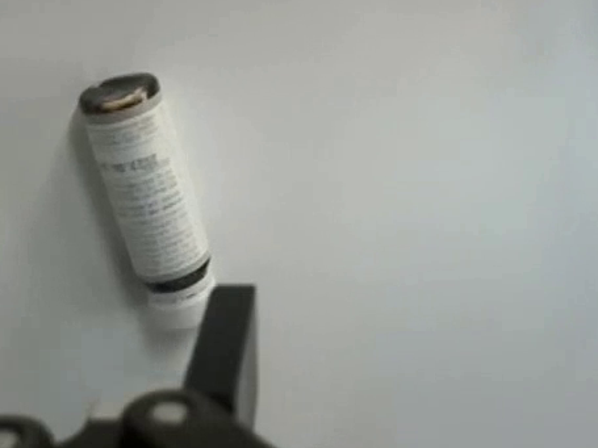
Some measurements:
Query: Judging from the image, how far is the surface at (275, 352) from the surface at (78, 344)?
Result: Roughly 70 mm.
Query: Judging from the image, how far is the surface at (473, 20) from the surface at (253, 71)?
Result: Roughly 81 mm.
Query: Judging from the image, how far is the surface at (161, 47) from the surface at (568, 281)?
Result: Roughly 192 mm.
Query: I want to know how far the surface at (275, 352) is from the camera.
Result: Estimated at 346 mm.
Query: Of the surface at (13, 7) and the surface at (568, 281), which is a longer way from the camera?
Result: It would be the surface at (568, 281).
